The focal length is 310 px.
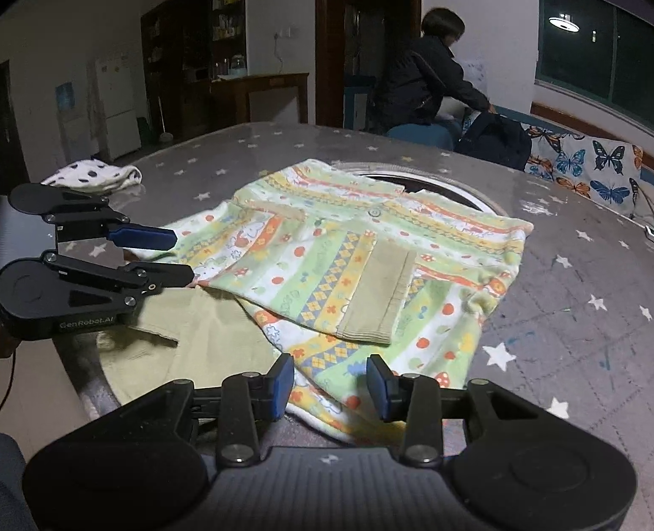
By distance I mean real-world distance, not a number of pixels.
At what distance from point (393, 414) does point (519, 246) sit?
0.250m

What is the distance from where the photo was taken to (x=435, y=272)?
0.251 metres

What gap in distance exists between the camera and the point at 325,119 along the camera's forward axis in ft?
8.098

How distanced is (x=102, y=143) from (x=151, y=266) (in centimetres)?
453.4

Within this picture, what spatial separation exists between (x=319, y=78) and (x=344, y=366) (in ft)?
8.484

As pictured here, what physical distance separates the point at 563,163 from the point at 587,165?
146mm

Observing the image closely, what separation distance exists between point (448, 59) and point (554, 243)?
1.309 metres

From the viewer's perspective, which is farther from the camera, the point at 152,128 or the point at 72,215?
the point at 152,128

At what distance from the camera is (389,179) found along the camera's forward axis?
431 mm

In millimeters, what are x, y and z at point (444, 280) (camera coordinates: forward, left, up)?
(218, -86, -10)

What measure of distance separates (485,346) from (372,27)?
13.902 ft

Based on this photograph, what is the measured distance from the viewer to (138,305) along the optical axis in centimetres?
18.1

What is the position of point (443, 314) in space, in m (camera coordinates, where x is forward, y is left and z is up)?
(0.197, -0.077, -0.032)

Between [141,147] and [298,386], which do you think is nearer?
[298,386]

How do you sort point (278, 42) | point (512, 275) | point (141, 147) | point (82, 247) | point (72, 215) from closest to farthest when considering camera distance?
point (72, 215)
point (512, 275)
point (82, 247)
point (278, 42)
point (141, 147)

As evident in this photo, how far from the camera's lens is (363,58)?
3353 millimetres

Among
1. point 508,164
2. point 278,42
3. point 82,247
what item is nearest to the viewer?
point 82,247

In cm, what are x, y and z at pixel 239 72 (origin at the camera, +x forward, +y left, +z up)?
(244.9, 80.3, 180.3)

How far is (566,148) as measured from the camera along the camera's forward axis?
4.048ft

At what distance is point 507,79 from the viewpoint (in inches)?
56.46

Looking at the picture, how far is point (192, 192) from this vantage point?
1.308 feet

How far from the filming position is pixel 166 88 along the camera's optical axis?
3.283m

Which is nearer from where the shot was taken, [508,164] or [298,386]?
[298,386]
